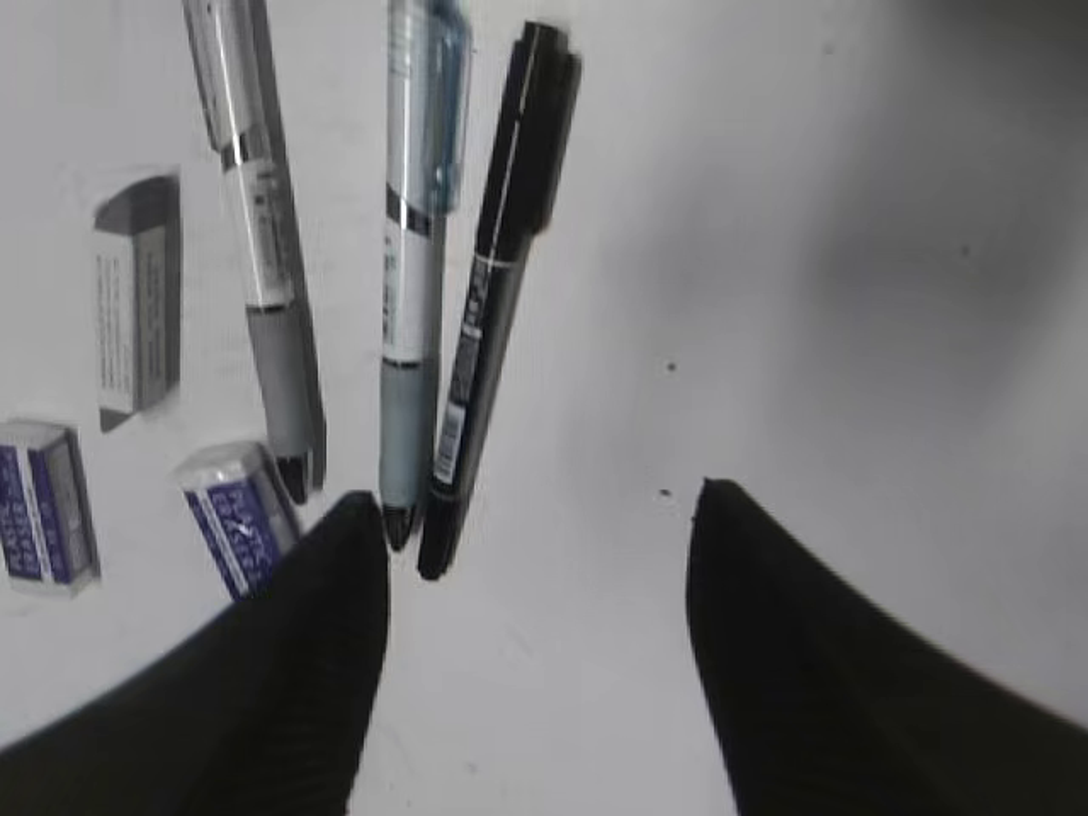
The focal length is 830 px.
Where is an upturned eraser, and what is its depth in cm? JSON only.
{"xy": [141, 298], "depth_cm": 19.4}
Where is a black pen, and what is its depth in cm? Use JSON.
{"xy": [502, 274], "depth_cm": 18.6}
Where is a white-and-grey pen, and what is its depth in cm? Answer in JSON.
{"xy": [264, 238], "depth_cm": 18.9}
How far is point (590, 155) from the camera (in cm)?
18.1
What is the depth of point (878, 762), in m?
0.062
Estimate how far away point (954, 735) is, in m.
0.064
